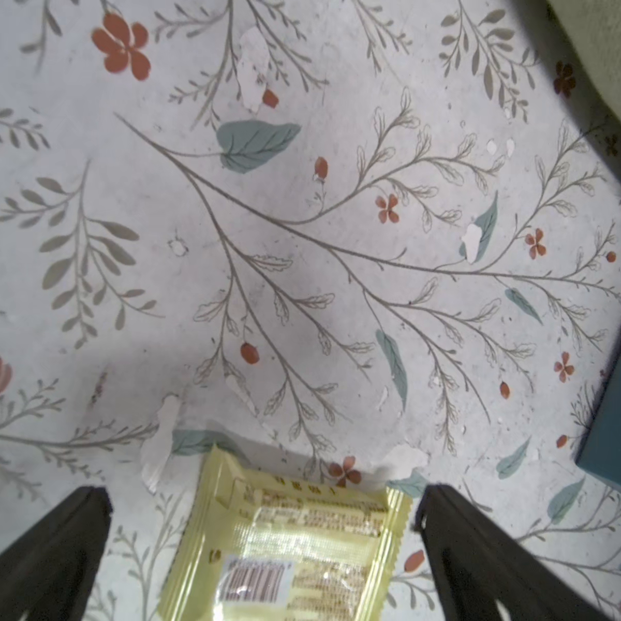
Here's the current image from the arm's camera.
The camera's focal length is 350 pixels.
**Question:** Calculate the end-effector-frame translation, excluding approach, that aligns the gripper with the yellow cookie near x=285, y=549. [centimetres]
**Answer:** 0.4 right, 3.0 down

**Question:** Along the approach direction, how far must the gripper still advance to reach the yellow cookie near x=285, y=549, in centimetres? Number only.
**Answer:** 0.6

